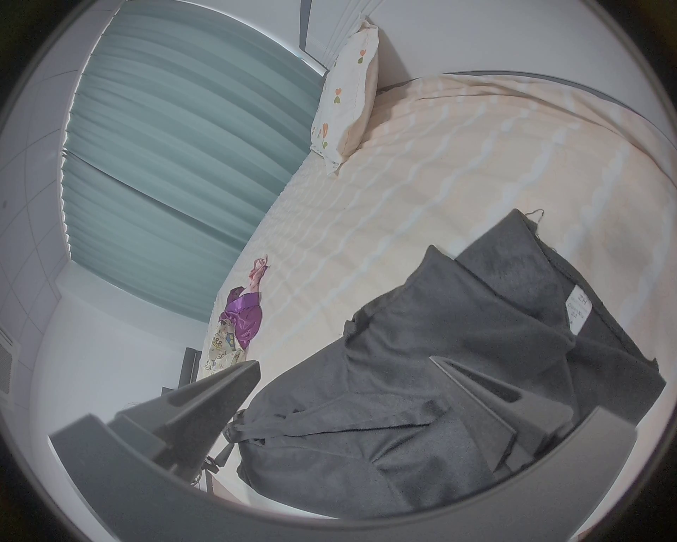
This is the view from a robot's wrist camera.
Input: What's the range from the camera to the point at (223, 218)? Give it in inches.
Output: Looks like 58 in.
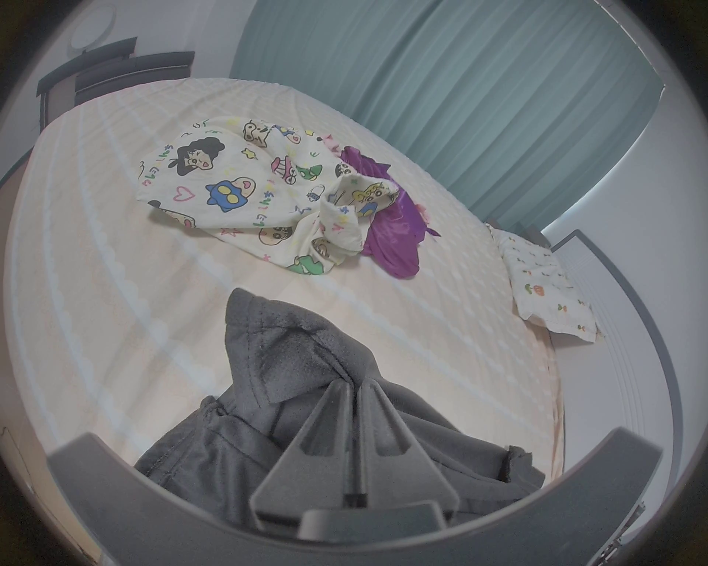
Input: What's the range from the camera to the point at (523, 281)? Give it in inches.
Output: Looks like 22 in.
